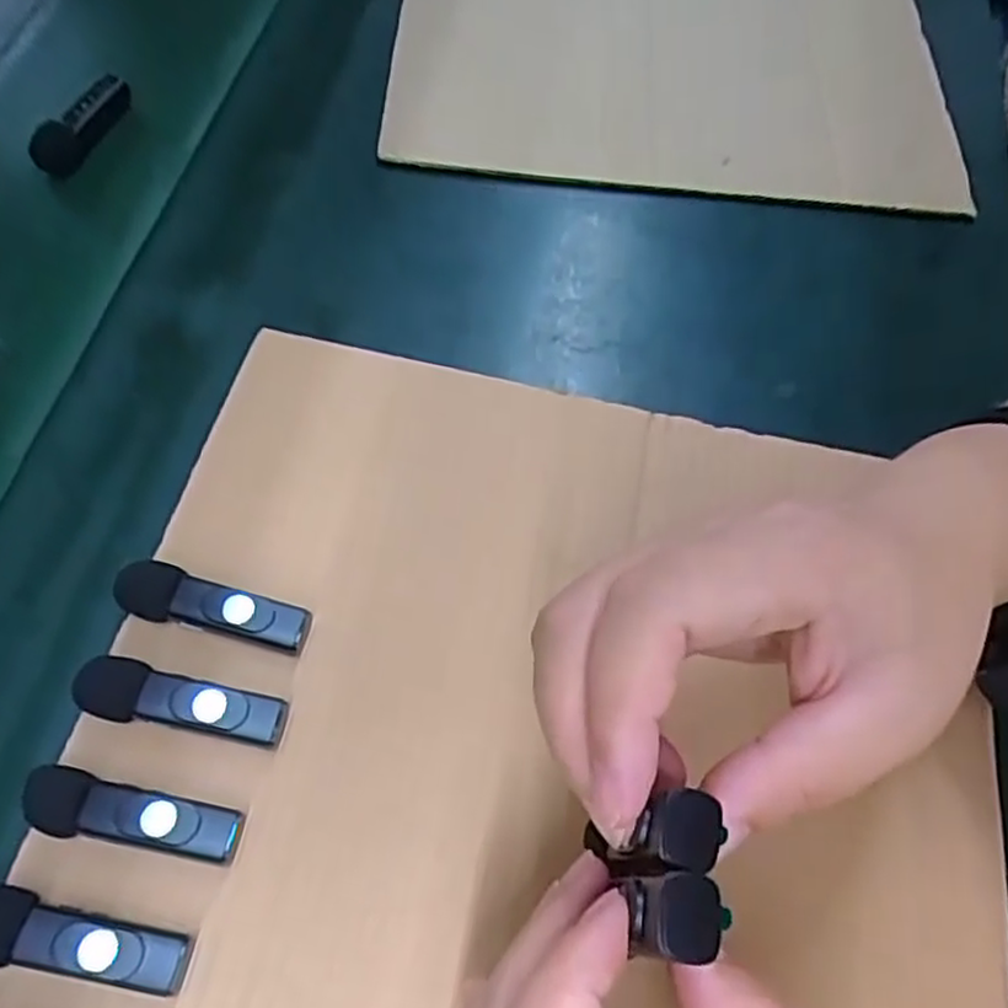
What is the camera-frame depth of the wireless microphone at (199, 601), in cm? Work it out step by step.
Edge pixels: (115, 580), (309, 628)
Actual span across the view ≈ 6.8 cm
Apparent span = √((309 - 115)² + (628 - 580)²) = 200 px
Focal length ≈ 830 px
Depth = focal length · actual span / apparent span = 830 · 6.8 / 200 = 28.2 cm
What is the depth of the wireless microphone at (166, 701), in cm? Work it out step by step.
Edge pixels: (73, 681), (285, 723)
Actual span across the view ≈ 6.9 cm
Apparent span = √((285 - 73)² + (723 - 681)²) = 216 px
Depth = focal length · actual span / apparent span = 830 · 6.9 / 216 = 26.5 cm
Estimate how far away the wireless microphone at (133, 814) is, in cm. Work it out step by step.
Edge pixels: (24, 793), (236, 846)
Actual span across the view ≈ 6.5 cm
Apparent span = √((236 - 24)² + (846 - 793)²) = 219 px
Depth = focal length · actual span / apparent span = 830 · 6.5 / 219 = 24.6 cm
